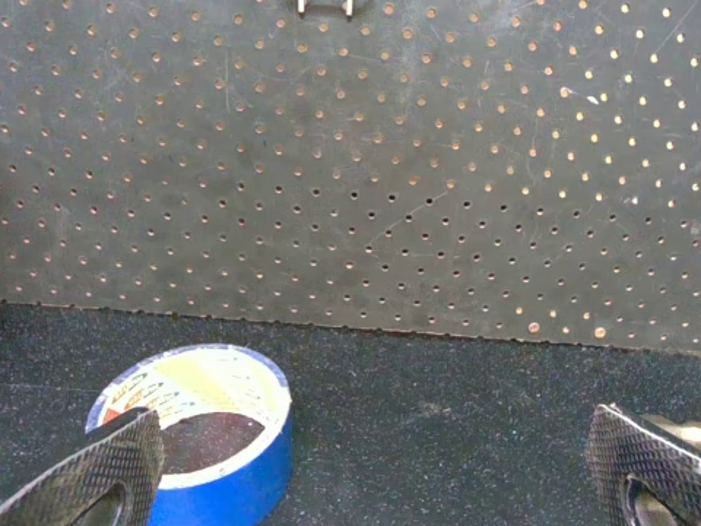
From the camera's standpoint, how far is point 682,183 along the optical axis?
1.009ft

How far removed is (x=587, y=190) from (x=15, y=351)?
1.311ft

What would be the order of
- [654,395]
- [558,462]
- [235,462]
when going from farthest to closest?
1. [654,395]
2. [558,462]
3. [235,462]

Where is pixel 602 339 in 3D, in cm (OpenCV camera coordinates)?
(19.5, 5.9, 35.7)

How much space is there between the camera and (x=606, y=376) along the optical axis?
0.33 metres

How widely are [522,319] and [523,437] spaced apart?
0.10m

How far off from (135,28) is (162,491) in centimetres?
26.4

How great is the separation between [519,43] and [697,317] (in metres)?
0.24

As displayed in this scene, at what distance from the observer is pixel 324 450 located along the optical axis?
0.27 m

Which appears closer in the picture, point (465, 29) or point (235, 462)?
point (235, 462)

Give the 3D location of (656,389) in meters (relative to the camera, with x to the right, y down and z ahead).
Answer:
(0.217, 0.090, 0.324)

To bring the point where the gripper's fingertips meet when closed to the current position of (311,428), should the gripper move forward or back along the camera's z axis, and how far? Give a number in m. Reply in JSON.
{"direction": "forward", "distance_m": 0.187}

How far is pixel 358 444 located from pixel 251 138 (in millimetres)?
205

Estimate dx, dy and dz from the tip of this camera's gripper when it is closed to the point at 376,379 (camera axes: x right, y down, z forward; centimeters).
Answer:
(1.2, 4.7, 22.4)

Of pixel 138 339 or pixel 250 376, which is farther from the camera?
pixel 138 339

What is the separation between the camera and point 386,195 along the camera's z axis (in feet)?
1.08

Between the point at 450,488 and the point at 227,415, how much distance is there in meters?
0.14

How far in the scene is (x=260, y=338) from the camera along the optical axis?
1.165 ft

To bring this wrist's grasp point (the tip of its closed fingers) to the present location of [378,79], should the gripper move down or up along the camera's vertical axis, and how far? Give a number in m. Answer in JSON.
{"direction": "up", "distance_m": 0.147}

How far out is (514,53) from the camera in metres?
0.29

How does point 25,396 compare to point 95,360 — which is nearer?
point 25,396

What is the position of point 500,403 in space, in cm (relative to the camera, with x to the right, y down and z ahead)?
(9.9, 9.3, 30.7)

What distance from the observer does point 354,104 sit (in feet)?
1.01

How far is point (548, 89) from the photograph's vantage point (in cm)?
29.4

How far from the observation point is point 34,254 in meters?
0.36

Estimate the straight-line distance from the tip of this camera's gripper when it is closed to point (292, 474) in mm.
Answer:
185

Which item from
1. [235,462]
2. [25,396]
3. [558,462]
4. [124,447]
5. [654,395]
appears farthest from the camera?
[654,395]
